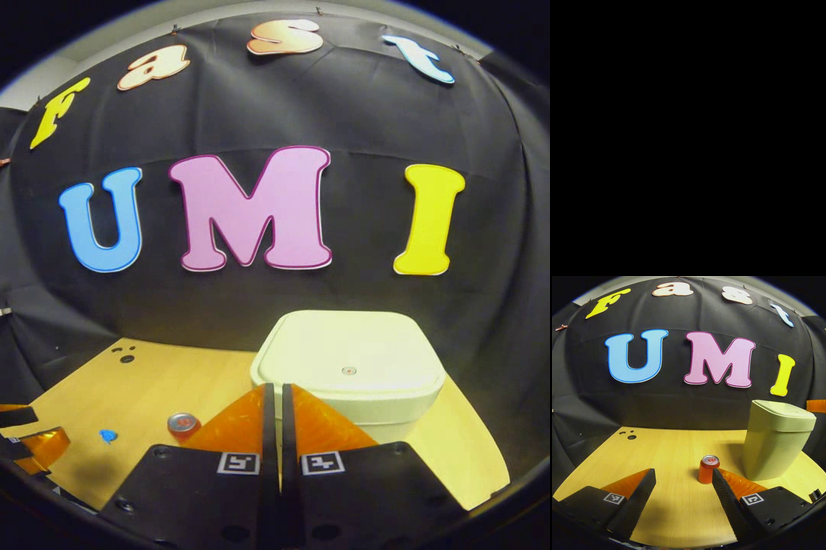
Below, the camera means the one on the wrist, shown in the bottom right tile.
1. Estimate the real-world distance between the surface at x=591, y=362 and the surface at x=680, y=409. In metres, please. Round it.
0.64
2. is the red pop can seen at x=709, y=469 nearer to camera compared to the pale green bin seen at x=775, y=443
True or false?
false
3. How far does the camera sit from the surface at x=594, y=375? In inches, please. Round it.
21
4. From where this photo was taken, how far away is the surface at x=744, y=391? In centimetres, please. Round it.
60
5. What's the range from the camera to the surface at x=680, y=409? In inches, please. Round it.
26
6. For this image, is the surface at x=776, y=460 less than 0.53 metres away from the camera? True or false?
true
